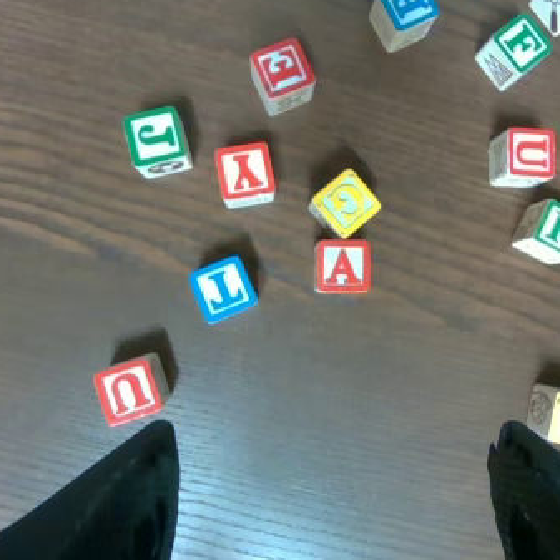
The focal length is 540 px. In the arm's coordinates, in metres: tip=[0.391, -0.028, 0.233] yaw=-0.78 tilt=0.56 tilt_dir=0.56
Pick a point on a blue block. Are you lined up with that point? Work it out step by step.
Blue block: pixel (221, 286)
Going straight down, the gripper lands at: (275, 350)
Gap right in the image ≈ -0.032 m
Gap up in the image ≈ 0.038 m
Image right, in the arm's axes = (cos(yaw), sin(yaw)) = (cos(-0.78), sin(-0.78)) = (0.711, -0.703)
Image up, in the arm's axes = (-sin(yaw), cos(yaw)) = (0.703, 0.711)
Move = gap right · image right + gap up · image up = -0.032 · (0.711, -0.703) + 0.038 · (0.703, 0.711) = (0.004, 0.050) m
New position = tip + move = (0.391, -0.028) + (0.004, 0.050) = (0.395, 0.022) m
Length of the move = √(0.004² + 0.050²) = 0.050 m
Lined up (within 0.02 m)? 0.050 ≥ 0.02, so no
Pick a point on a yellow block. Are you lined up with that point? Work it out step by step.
Yellow block: pixel (348, 205)
Going straight down, the gripper lands at: (275, 350)
Gap right in the image ≈ 0.039 m
Gap up in the image ≈ 0.085 m
Image right, in the arm's axes = (cos(yaw), sin(yaw)) = (cos(-0.78), sin(-0.78)) = (0.711, -0.703)
Image up, in the arm's axes = (-sin(yaw), cos(yaw)) = (0.703, 0.711)
Move = gap right · image right + gap up · image up = 0.039 · (0.711, -0.703) + 0.085 · (0.703, 0.711) = (0.087, 0.033) m
New position = tip + move = (0.391, -0.028) + (0.087, 0.033) = (0.478, 0.005) m
Length of the move = √(0.087² + 0.033²) = 0.093 m
Lined up (within 0.02 m)? 0.093 ≥ 0.02, so no
